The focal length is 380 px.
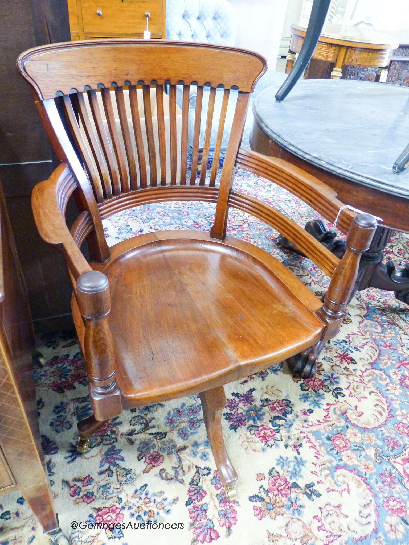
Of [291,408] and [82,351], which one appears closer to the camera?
[82,351]

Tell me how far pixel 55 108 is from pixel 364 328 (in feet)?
4.27

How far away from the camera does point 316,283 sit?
1.67m

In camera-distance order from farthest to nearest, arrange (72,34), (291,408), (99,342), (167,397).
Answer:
(72,34)
(291,408)
(167,397)
(99,342)

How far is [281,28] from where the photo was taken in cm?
327

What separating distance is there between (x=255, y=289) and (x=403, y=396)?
2.43ft

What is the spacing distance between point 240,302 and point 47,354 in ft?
2.46

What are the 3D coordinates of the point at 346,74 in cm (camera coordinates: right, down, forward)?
(100, -139, 268)

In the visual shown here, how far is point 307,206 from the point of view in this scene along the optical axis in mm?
2270

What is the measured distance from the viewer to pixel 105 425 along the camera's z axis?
3.51 ft

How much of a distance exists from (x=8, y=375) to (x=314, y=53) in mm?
2687

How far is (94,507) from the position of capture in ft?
2.99

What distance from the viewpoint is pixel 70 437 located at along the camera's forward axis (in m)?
1.04

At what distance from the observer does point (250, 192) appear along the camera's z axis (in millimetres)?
2287

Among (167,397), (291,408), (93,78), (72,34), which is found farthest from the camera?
(72,34)

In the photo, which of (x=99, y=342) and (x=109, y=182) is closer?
(x=99, y=342)

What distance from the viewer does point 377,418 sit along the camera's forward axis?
1.17 m

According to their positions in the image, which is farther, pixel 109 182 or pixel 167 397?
pixel 109 182

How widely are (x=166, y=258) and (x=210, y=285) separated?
15 cm

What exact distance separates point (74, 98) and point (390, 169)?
2.32ft

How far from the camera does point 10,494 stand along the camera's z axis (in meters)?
0.93

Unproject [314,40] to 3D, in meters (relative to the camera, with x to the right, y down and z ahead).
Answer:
(0.31, -0.65, 1.07)

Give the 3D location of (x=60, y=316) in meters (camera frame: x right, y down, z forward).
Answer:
(-0.48, 0.14, 1.25)
